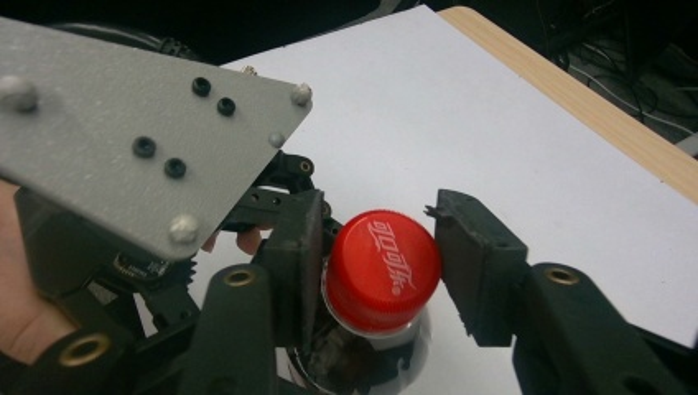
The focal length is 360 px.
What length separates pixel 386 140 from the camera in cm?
38.4

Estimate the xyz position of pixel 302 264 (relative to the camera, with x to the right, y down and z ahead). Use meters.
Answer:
(-0.011, 0.016, 0.087)

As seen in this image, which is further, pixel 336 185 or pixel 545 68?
pixel 545 68

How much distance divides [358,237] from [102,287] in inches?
2.72

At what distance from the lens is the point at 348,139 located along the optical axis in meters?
0.382

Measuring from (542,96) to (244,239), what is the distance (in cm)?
41.8

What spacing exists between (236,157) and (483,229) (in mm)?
67

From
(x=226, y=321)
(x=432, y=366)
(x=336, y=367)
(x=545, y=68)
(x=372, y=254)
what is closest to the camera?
(x=226, y=321)

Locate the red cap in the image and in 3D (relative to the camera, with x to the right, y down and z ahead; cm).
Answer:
(379,272), at (0.9, 2.2, 10.4)

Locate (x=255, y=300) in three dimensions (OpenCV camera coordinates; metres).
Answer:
(-0.019, 0.022, 0.075)

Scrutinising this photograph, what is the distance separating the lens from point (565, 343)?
6.5 cm

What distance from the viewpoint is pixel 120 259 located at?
0.093m

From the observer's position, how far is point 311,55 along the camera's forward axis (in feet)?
1.508

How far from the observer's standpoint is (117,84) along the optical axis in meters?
0.065

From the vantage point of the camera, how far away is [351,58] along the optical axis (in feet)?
1.511

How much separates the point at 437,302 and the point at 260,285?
238 millimetres

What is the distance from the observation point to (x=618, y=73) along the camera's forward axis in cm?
148.9
